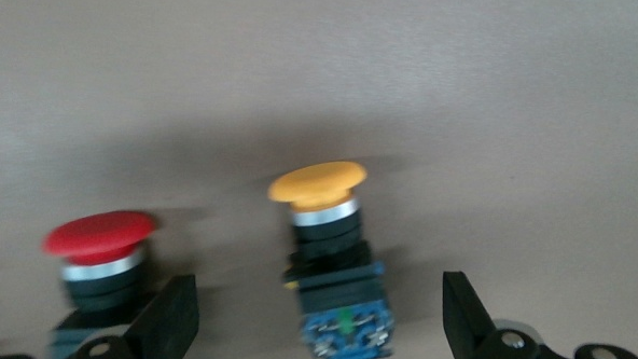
Lining up the fingers on the red-capped button near x=97, y=239 means moving them 9cm to the left and 1cm up.
